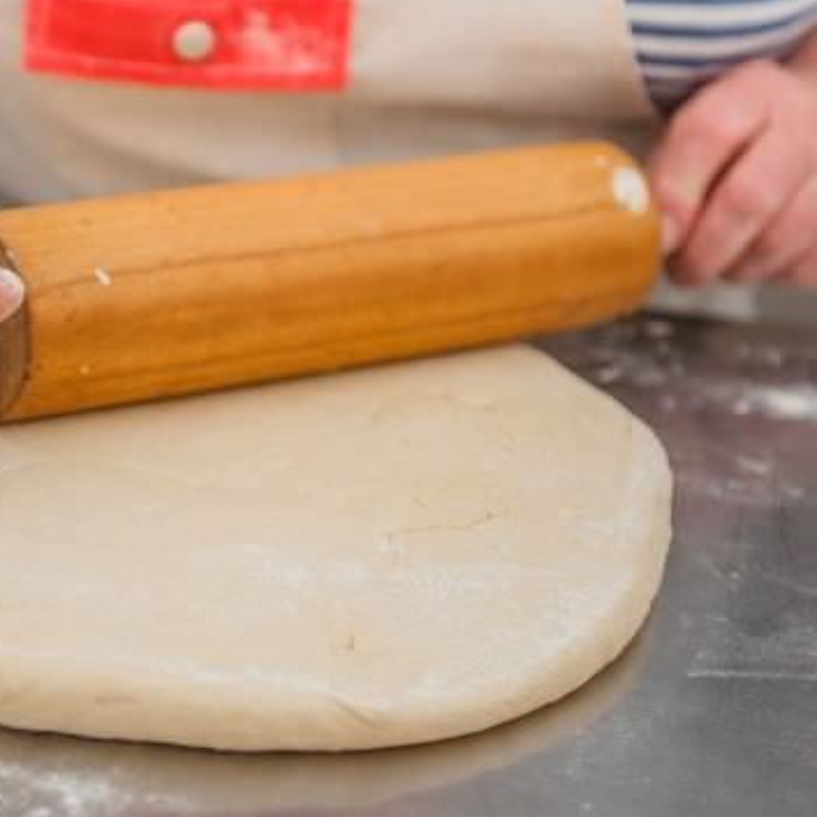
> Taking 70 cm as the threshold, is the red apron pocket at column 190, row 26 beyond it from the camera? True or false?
True
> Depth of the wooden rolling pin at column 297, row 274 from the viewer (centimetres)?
124.9 cm
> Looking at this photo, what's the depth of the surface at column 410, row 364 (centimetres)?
131.0 cm
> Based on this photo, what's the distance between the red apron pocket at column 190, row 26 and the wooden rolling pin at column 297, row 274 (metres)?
0.170 m
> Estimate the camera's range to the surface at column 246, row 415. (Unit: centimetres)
124.1 cm
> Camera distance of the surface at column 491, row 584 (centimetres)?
112.7 cm
